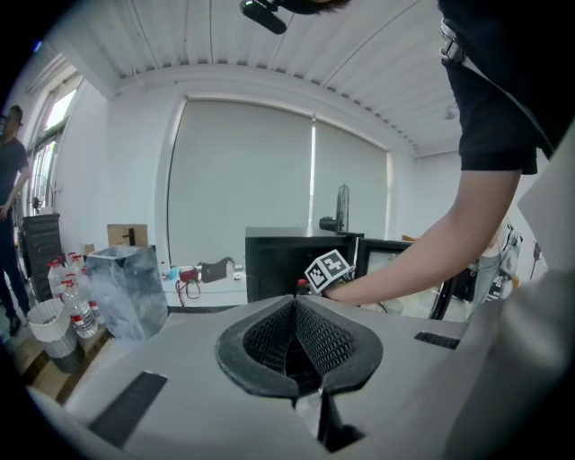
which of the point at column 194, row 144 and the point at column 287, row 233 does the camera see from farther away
The point at column 194, row 144.
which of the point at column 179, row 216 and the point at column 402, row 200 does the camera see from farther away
The point at column 402, row 200.
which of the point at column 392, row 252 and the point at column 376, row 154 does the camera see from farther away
The point at column 376, row 154.
